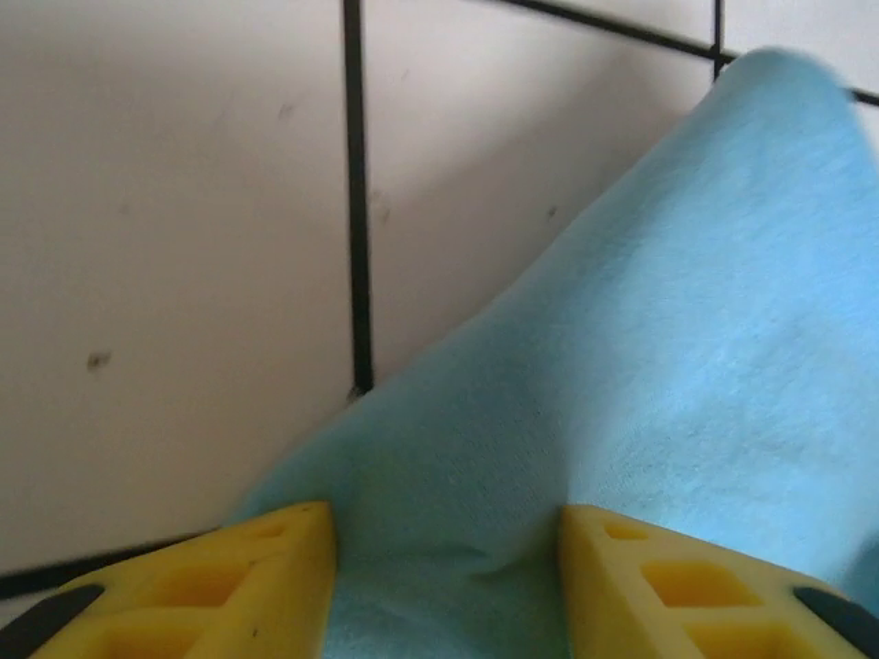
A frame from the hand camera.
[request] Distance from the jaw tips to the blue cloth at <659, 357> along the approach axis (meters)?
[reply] 0.018m.
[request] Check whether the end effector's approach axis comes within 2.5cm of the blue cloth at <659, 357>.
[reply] No.
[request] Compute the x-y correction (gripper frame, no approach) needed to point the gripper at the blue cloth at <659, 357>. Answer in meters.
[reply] Right: 0.039m; up: 0.024m.
